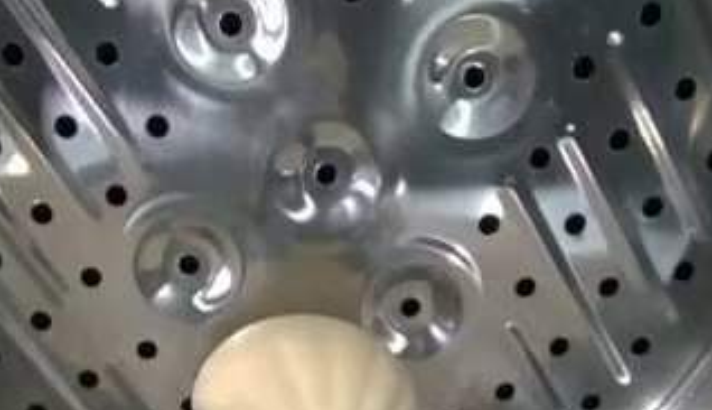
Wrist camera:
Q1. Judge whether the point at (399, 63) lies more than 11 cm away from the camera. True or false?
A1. true

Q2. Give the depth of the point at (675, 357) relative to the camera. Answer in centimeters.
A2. 25.2 cm from the camera.

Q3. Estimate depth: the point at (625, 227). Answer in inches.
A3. Estimated at 9.6 in.

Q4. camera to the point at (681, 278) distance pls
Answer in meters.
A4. Around 0.249 m.

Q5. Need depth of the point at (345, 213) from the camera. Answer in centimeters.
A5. Maybe 23.1 cm.

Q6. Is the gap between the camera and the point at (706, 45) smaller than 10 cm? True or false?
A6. false

